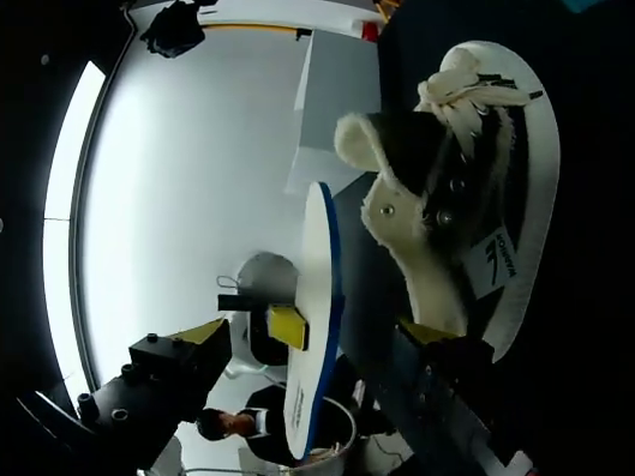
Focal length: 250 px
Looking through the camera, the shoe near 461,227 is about 12cm away.
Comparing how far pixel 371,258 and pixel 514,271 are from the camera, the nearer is pixel 514,271.
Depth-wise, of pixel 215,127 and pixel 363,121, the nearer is pixel 363,121.
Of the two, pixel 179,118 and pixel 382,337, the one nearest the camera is pixel 382,337.
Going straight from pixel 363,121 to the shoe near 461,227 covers 7cm.
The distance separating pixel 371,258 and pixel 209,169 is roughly 146cm.
